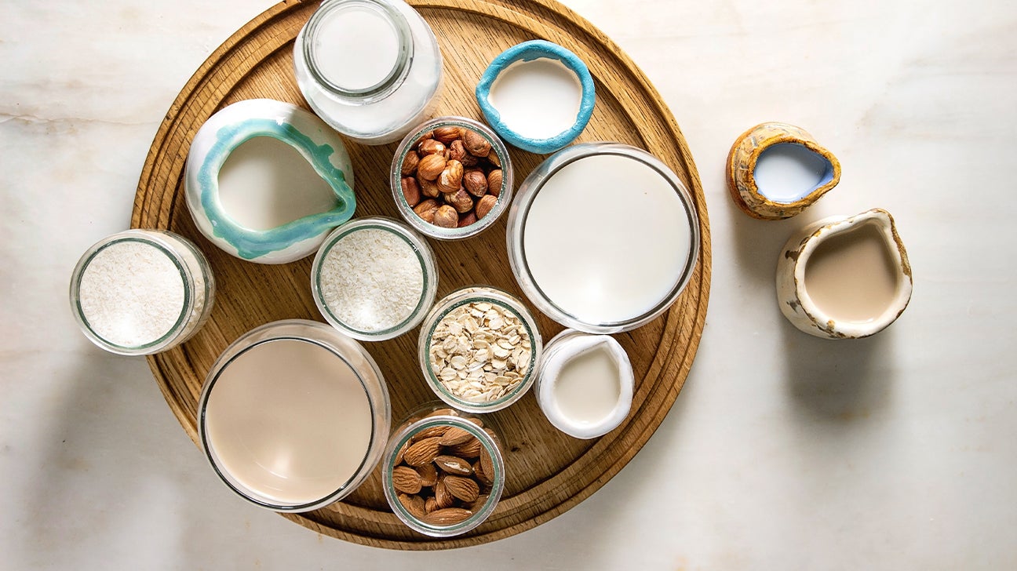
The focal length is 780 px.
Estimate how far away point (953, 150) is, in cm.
53.4
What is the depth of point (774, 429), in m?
0.532
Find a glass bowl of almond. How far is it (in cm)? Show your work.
Location: (442, 471)
Endpoints: (442, 403), (444, 536)
Size in pixels = √((444 - 442)² + (536 - 403)²) = 133 px
True size ≈ 7.1 cm
Depth = focal length · true size / size in pixels = 780 · 7.1 / 133 = 41.6 cm
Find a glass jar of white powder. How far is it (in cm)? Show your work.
Location: (141, 292)
Endpoints: (71, 303), (213, 279)
Size in pixels = √((213 - 71)² + (303 - 279)²) = 144 px
True size ≈ 7.6 cm
Depth = focal length · true size / size in pixels = 780 · 7.6 / 144 = 41.2 cm
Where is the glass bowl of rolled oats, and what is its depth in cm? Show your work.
Location: (479, 348)
Endpoints: (476, 285), (483, 412)
Size in pixels = √((483 - 476)² + (412 - 285)²) = 127 px
True size ≈ 6.6 cm
Depth = focal length · true size / size in pixels = 780 · 6.6 / 127 = 40.5 cm
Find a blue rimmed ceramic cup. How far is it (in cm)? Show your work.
Location: (288, 133)
Endpoints: (195, 137), (340, 223)
Size in pixels = √((340 - 195)² + (223 - 137)²) = 169 px
True size ≈ 8.6 cm
Depth = focal length · true size / size in pixels = 780 · 8.6 / 169 = 39.7 cm
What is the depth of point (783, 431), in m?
0.532
